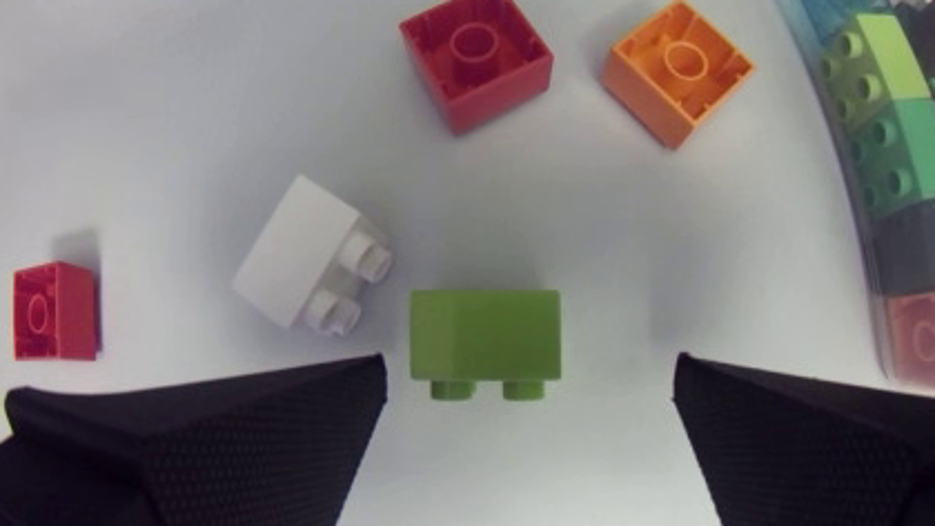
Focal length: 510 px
Sweeping your eyes across the image from right to left, which do you reach first, the green brick at (486, 335) or the small orange brick at (675, 72)?

the small orange brick

As the camera sees it, on which side, right or left, is the small orange brick at (675, 72) free to be touched without a sideways swipe also catching the green brick at (486, 335)?

right

If the photo were read like a map with north at the top, which of the small orange brick at (675, 72) or the white brick at (308, 252) would be further north?

the small orange brick

